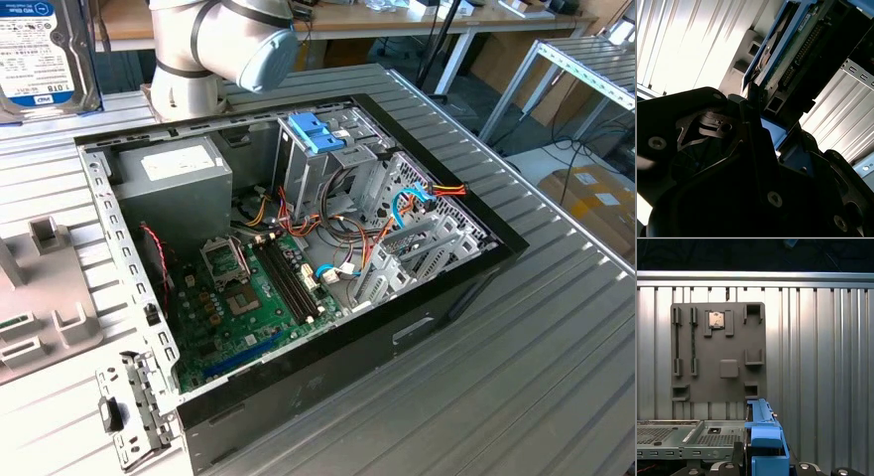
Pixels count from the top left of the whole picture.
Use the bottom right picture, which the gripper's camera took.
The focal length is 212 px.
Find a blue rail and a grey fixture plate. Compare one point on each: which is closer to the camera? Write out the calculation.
Blue rail: at (766, 438), depth ~ 11.4 cm
Grey fixture plate: at (717, 354), depth ~ 46.3 cm
Compare the depths: 11.4 < 46.3
Closer to the camera: blue rail
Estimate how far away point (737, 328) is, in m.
0.465
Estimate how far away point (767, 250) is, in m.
1.280
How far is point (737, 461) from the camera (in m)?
0.114
